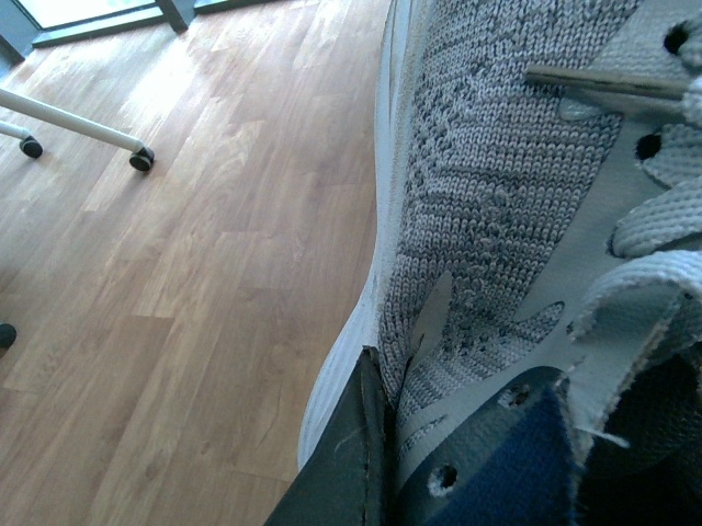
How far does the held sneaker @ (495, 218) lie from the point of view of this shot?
7.7 cm
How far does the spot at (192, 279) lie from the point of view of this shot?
83.4 cm
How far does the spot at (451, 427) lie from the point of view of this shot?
7.1 cm
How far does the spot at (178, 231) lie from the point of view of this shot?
92.1 cm
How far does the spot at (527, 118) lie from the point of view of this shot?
7.5 cm
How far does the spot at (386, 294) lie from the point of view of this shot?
8.8 cm
